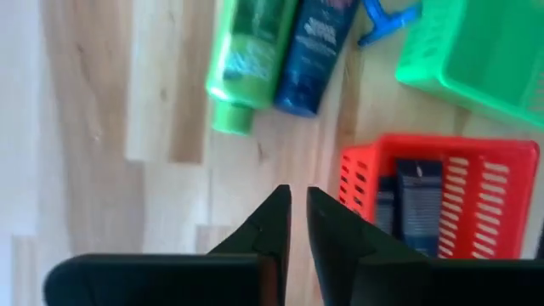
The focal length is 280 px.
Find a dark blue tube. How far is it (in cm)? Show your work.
Pixel: (316, 49)
Edge pixels: (288, 45), (336, 61)
Size in the image = sqrt((336 - 288)^2 + (61 - 45)^2) = 51 px
Physical size: about 3.1 cm
Distance from the camera = focal length * physical size / size in the image = 280 * 3.1 / 51 = 17.0 cm
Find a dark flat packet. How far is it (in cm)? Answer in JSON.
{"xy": [418, 204], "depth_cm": 19.7}
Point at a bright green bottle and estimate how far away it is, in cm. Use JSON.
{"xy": [248, 59], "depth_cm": 15.1}
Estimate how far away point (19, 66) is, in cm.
14.5
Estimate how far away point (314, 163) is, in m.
0.20
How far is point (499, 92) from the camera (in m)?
0.23
